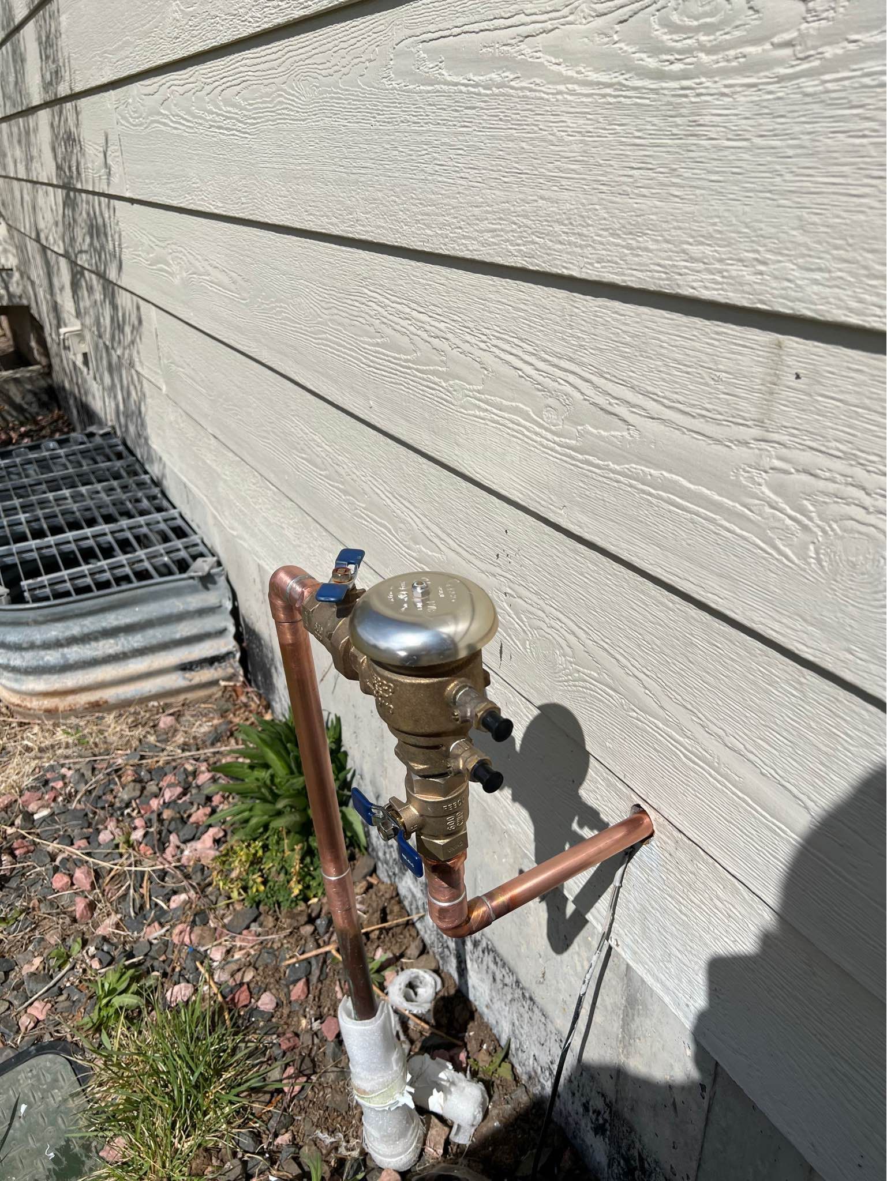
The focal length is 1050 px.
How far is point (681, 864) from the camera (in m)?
0.755
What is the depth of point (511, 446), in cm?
78.5
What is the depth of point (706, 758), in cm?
70.4
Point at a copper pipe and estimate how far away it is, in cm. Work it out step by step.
Location: (318, 778)
Edge pixels: (283, 566), (365, 1019)
Size in the image = sqrt((365 - 283)^2 + (1019 - 566)^2) = 460 px
Physical size: about 38.7 cm
Distance = focal length * physical size / size in the image = 1050 * 38.7 / 460 = 88.3 cm
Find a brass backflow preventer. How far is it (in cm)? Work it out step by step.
Location: (427, 719)
Edge pixels: (342, 553), (523, 900)
Size in the image = sqrt((523 - 342)^2 + (900 - 553)^2) = 391 px
Physical size: about 25.8 cm
Distance = focal length * physical size / size in the image = 1050 * 25.8 / 391 = 69.3 cm
